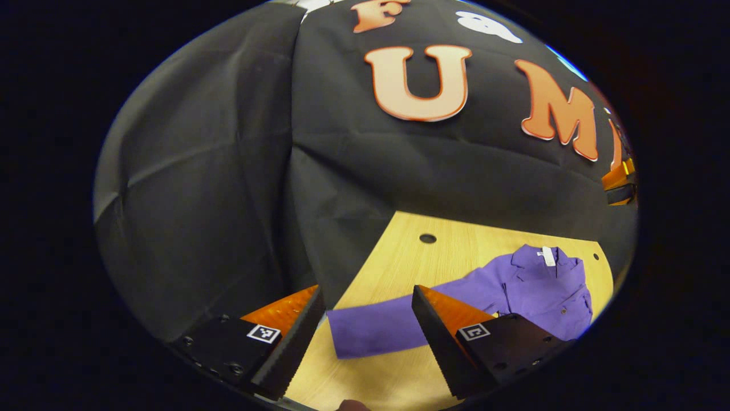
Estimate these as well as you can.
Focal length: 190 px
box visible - Nope
